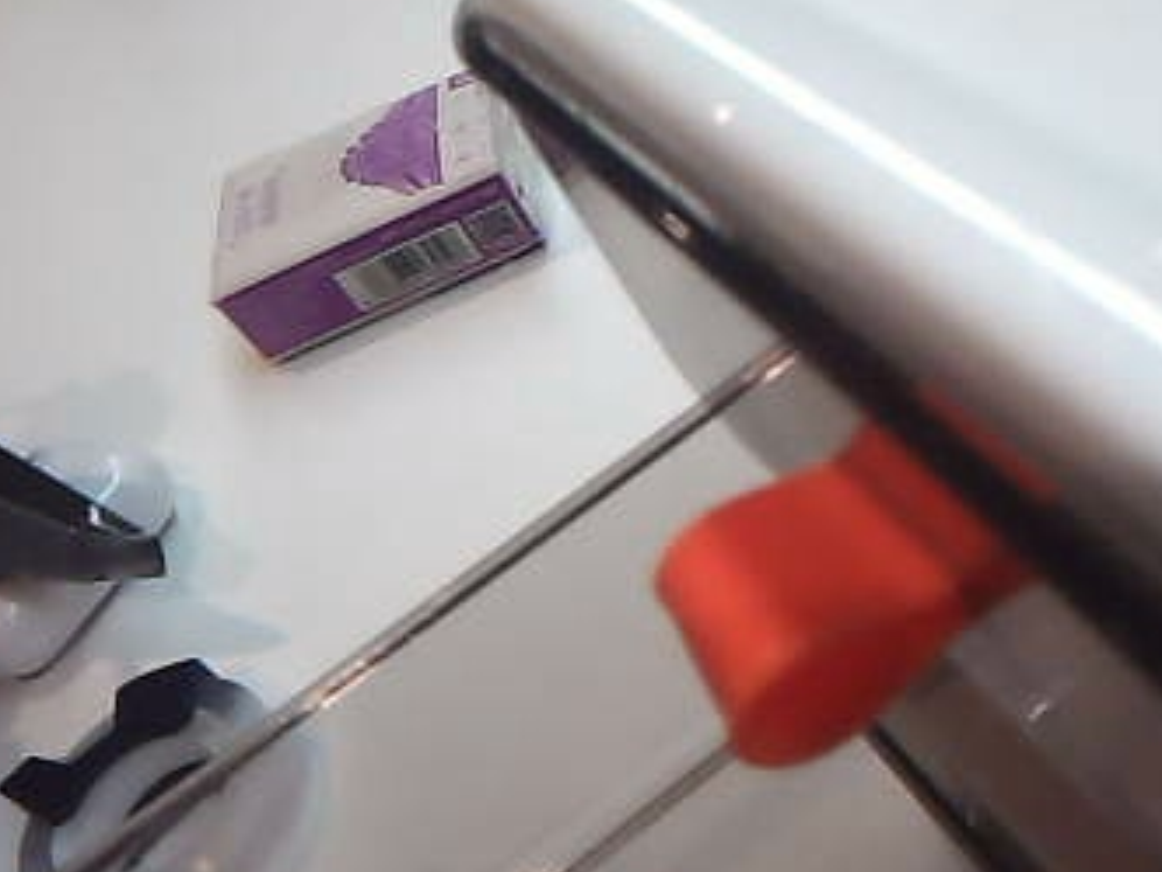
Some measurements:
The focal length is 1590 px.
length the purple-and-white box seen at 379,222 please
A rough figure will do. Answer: approximately 75 millimeters
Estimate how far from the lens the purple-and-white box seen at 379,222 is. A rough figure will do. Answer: approximately 367 millimeters
